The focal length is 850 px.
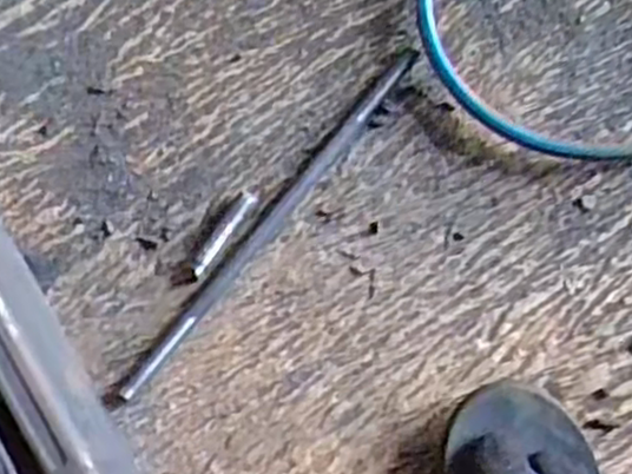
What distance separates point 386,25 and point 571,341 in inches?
9.80

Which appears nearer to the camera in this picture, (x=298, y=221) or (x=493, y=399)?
(x=493, y=399)

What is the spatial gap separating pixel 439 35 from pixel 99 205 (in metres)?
0.262

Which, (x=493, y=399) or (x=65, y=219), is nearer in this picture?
(x=493, y=399)

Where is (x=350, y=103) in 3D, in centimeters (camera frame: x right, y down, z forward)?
(2.4, -9.2, 58.1)

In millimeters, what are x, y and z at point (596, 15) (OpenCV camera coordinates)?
(195, -154, 591)

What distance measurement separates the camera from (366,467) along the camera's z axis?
531 mm

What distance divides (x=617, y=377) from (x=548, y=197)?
0.408 feet

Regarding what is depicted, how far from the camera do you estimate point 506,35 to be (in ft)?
1.933

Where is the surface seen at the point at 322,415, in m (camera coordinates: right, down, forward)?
(0.004, 0.114, 0.538)

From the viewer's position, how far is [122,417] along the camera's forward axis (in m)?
0.537

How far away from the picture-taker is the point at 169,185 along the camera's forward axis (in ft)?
1.876

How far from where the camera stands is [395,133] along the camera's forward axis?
57.6 cm

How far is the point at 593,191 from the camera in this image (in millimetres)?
565

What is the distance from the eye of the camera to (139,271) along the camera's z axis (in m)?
0.559

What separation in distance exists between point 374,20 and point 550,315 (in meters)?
0.235

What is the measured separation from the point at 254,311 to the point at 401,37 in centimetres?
21.5

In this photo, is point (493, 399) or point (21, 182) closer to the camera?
point (493, 399)

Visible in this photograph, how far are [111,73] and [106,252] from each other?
127 millimetres

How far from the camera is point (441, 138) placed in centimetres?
57.5

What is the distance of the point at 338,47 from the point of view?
1.944ft
